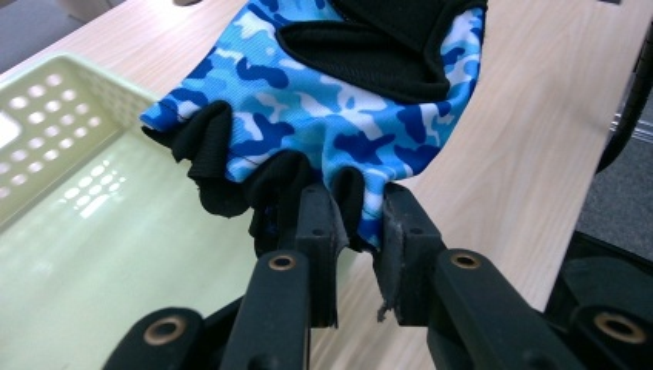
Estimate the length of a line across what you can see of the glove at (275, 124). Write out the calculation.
True size: about 8.4 cm
Endpoints: (145, 124), (455, 124)
Apparent size = 455 - 145 = 310 px
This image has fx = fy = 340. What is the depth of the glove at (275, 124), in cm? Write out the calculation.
Depth = focal length * true size / apparent size = 340 * 8.4 / 310 = 9.2 cm
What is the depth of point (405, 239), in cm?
7.1
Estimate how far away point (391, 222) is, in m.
0.081
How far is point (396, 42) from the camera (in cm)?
9.7
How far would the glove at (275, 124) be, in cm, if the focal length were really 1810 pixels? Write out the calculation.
Depth = focal length * true size / apparent size = 1810 * 8.4 / 310 = 49.0 cm
